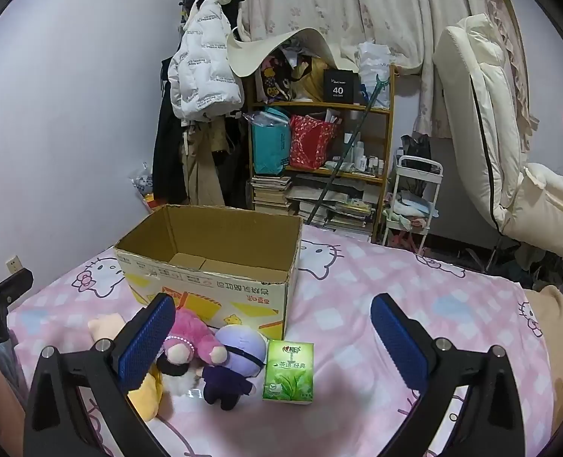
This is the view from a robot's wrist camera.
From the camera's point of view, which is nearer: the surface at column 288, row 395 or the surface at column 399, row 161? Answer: surface at column 288, row 395
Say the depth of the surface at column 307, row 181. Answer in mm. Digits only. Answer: 1155
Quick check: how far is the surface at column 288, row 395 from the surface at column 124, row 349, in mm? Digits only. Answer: 196
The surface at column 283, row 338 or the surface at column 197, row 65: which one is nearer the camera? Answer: surface at column 283, row 338
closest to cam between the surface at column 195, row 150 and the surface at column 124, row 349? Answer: surface at column 124, row 349
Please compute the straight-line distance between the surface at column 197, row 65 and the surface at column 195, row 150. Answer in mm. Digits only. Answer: 453
